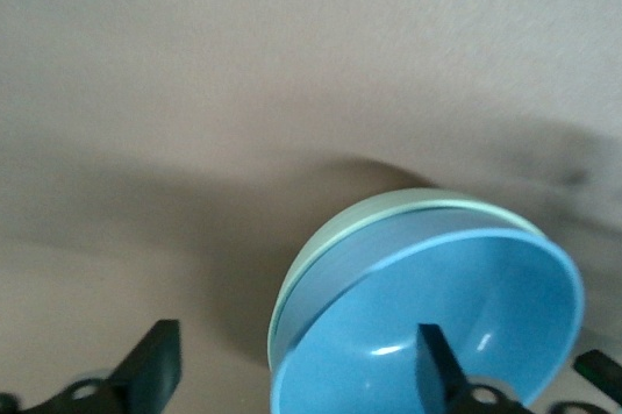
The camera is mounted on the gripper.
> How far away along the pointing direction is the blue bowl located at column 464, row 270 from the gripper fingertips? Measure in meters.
0.060 m in the pointing direction.
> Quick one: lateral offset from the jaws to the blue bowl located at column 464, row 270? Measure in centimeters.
Maybe 7.8 cm right.
